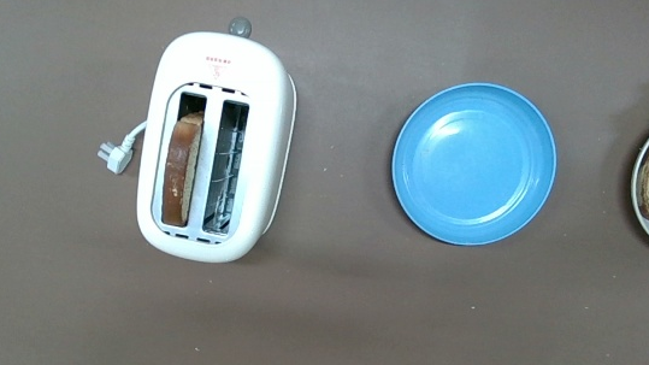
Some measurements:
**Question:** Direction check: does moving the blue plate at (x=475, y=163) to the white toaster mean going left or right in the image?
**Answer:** left

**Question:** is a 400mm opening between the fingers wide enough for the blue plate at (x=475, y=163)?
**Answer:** yes

